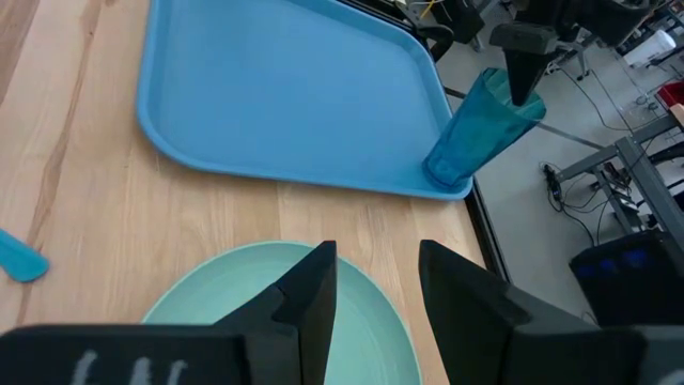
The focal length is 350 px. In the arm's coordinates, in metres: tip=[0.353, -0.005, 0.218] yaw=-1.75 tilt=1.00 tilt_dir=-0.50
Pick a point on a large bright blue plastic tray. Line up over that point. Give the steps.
Large bright blue plastic tray: pixel (291, 94)
Going straight down, the gripper lands at: (235, 349)
Offset right in the image ≈ 0.018 m
Offset up in the image ≈ 0.295 m
Image right, in the arm's axes = (cos(yaw), sin(yaw)) = (cos(-1.75), sin(-1.75)) = (-0.178, -0.984)
Image up, in the arm's axes = (-sin(yaw), cos(yaw)) = (0.984, -0.178)
Move = offset right × image right + offset up × image up = 0.018 × (-0.178, -0.984) + 0.295 × (0.984, -0.178) = (0.287, -0.070) m
New position = tip + move = (0.353, -0.005) + (0.287, -0.070) = (0.640, -0.075) m
Distance to move = √(0.287² + (-0.070)²) = 0.295 m
Lined up before moving (within 0.02 m)? 0.295 ≥ 0.02, so no
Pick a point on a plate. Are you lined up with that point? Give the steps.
Plate: pixel (371, 358)
Going straight down, the gripper lands at: (235, 349)
Offset right in the image ≈ 0.122 m
Offset up in the image ≈ 0.000 m
Image right, in the arm's axes = (cos(yaw), sin(yaw)) = (cos(-1.75), sin(-1.75)) = (-0.178, -0.984)
Image up, in the arm's axes = (-sin(yaw), cos(yaw)) = (0.984, -0.178)
Move = offset right × image right + offset up × image up = 0.122 × (-0.178, -0.984) + 0.000 × (0.984, -0.178) = (-0.022, -0.120) m
New position = tip + move = (0.353, -0.005) + (-0.022, -0.120) = (0.331, -0.125) m
Distance to move = √((-0.022)² + (-0.120)²) = 0.122 m
Lined up (within 0.02 m)? 0.122 ≥ 0.02, so no
